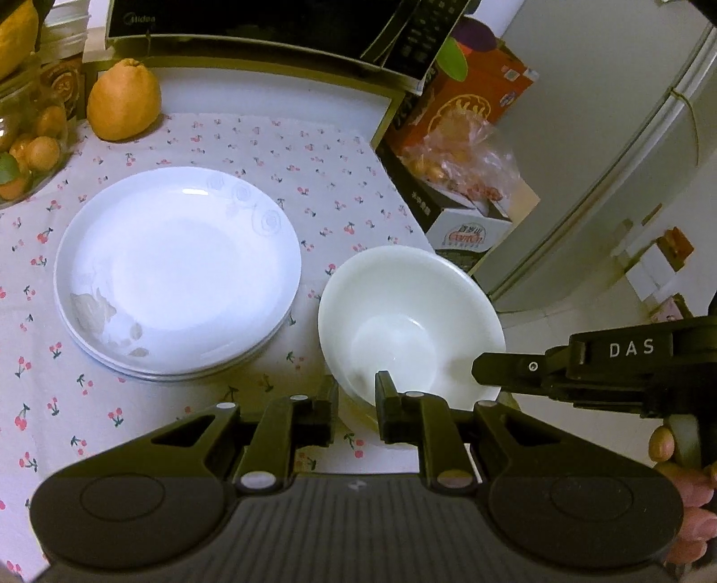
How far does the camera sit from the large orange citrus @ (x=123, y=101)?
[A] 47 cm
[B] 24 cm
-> [B]
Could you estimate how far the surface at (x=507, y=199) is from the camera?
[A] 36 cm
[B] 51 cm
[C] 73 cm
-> [C]
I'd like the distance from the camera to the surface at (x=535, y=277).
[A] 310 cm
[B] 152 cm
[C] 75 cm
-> [C]
